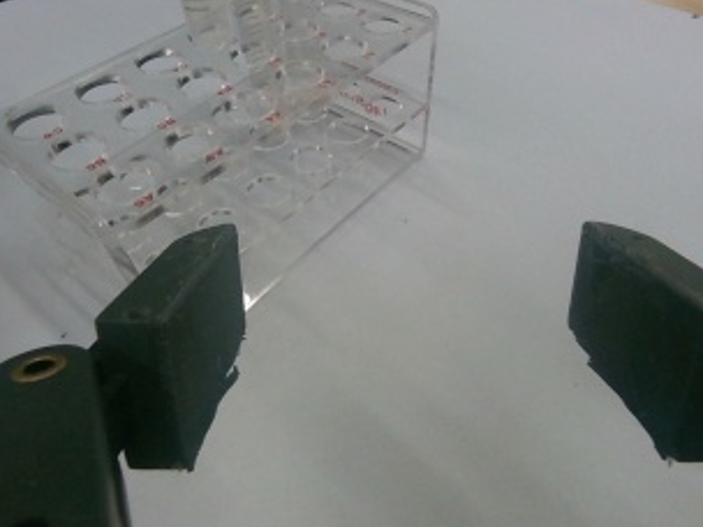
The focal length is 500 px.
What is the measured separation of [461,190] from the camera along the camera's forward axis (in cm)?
23.7

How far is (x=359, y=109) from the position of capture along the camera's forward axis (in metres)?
0.23

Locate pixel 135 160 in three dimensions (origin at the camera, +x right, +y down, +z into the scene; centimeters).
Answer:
(-6.4, -3.1, 15.1)

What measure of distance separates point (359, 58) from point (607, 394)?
5.83 inches

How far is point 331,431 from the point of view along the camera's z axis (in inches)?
6.59

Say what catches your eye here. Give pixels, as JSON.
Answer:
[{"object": "clear rack", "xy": [230, 132]}]

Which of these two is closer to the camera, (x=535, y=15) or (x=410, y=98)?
(x=410, y=98)

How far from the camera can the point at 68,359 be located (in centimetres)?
7.2

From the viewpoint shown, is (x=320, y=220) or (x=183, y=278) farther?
(x=320, y=220)

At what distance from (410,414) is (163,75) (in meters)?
0.15

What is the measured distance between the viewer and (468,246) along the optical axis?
215 mm

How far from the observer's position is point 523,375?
0.18 metres

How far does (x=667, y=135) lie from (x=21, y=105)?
290 mm

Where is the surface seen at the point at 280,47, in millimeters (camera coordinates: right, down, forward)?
(-27, -83, 193)

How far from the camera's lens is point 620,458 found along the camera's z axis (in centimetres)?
15.6

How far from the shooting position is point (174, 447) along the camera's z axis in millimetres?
75

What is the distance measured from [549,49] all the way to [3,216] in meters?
0.32

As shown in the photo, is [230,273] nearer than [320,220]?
Yes
